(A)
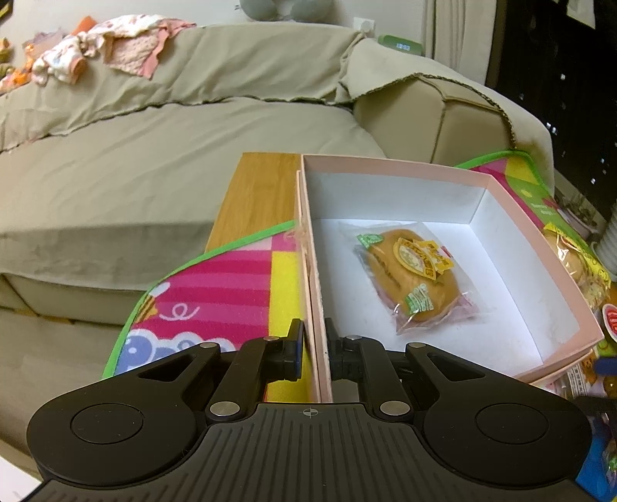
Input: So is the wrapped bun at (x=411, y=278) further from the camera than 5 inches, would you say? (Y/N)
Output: Y.
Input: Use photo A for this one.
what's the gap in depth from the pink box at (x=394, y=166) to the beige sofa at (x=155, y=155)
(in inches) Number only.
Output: 10.6
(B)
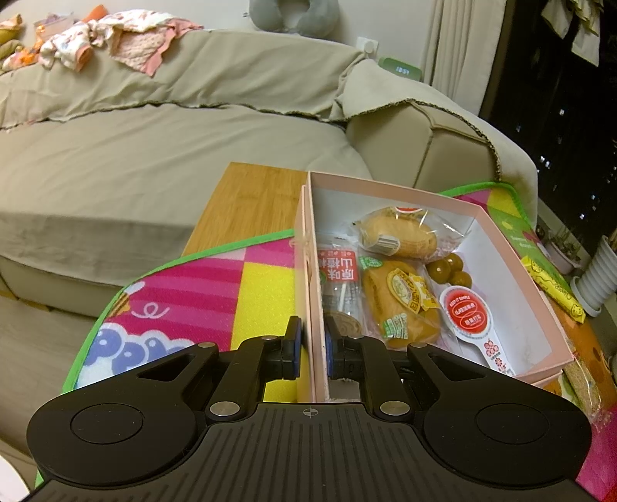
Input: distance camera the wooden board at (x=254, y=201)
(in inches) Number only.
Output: 12.7
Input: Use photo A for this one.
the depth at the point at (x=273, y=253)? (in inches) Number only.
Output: 9.0
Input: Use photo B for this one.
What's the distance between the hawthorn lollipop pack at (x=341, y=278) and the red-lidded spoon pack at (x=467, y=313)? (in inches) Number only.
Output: 4.6
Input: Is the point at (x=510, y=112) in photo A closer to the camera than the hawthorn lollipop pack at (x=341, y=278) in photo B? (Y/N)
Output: N.
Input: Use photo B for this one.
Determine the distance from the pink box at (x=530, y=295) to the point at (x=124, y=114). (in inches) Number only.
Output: 40.4
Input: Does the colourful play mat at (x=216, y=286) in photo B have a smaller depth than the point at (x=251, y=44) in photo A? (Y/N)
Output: Y.
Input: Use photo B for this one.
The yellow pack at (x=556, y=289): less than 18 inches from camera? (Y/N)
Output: Y.
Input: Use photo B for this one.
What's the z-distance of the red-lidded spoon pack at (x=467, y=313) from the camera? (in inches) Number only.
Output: 8.5
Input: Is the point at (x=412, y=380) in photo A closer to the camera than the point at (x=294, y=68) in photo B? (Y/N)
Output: Y.
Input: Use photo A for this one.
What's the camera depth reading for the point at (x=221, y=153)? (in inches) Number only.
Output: 19.7
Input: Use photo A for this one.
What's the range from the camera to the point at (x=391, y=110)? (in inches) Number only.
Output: 19.9
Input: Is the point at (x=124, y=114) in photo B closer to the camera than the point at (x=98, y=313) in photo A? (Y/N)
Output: N.
